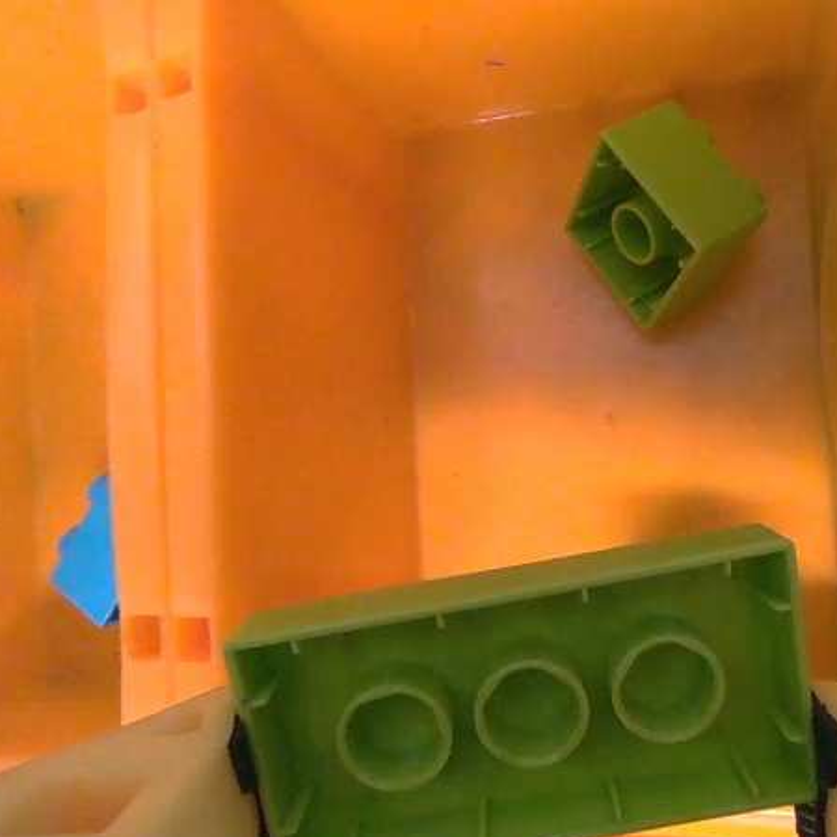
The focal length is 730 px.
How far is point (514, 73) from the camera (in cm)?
16.1
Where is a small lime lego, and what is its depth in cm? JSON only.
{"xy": [663, 209], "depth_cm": 14.0}
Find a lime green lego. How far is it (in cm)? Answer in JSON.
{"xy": [532, 707], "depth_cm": 8.2}
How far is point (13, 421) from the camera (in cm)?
21.0
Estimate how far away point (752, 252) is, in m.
0.166
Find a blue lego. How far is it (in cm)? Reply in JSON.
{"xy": [86, 549], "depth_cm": 17.0}
